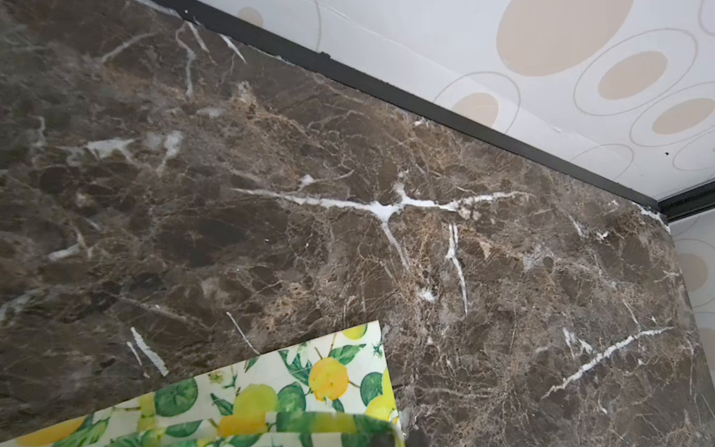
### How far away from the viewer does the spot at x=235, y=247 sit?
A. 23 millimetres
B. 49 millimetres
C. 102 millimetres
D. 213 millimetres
D. 213 millimetres

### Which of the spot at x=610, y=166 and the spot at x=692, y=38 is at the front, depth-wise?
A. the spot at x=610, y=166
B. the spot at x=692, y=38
B. the spot at x=692, y=38

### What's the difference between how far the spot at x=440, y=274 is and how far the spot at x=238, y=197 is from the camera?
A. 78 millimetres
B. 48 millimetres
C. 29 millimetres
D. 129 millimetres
B. 48 millimetres

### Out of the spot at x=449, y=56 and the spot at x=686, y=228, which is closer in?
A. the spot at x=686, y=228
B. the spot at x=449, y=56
B. the spot at x=449, y=56

